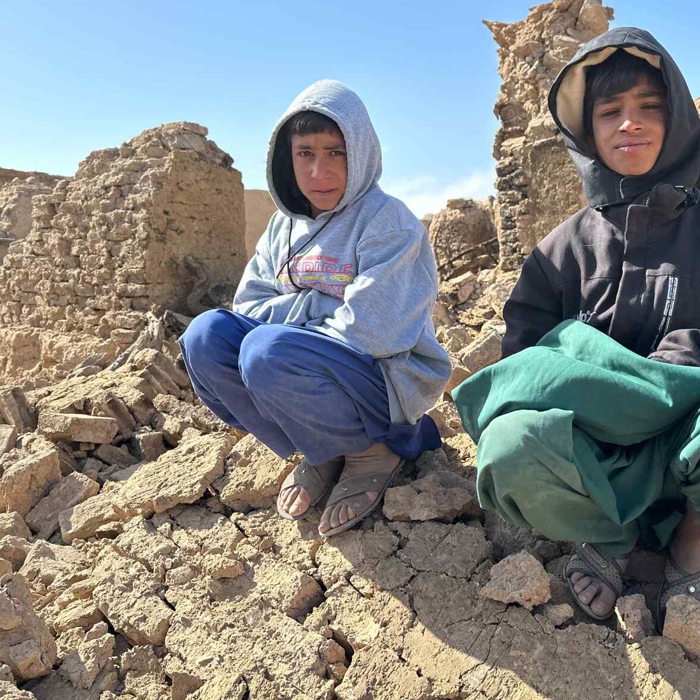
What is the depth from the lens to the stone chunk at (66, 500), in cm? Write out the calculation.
Edge pixels: (30, 530), (89, 477)
Actual size parallel to the image plane ≈ 31.0 cm
Size in pixels = √((89 − 30)² + (530 − 477)²) = 79 px
Focal length ≈ 700 px
Depth = focal length × actual size / size in pixels = 700 × 31.0 / 79 = 274.7 cm
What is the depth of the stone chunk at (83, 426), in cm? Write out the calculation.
Edge pixels: (37, 424), (118, 431)
Actual size parallel to the image plane ≈ 36.0 cm
Size in pixels = √((118 − 37)² + (431 − 424)²) = 81 px
Depth = focal length × actual size / size in pixels = 700 × 36.0 / 81 = 311.1 cm
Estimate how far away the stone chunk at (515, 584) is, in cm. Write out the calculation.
Edge pixels: (480, 590), (551, 590)
Actual size parallel to the image plane ≈ 18.0 cm
Size in pixels = 551 − 480 = 71 px
Depth = focal length × actual size / size in pixels = 700 × 18.0 / 71 = 177.5 cm
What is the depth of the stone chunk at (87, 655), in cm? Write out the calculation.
Edge pixels: (112, 635), (69, 682)
Actual size parallel to the image plane ≈ 18.0 cm
Size in pixels = √((112 − 69)² + (682 − 635)²) = 64 px
Depth = focal length × actual size / size in pixels = 700 × 18.0 / 64 = 196.9 cm
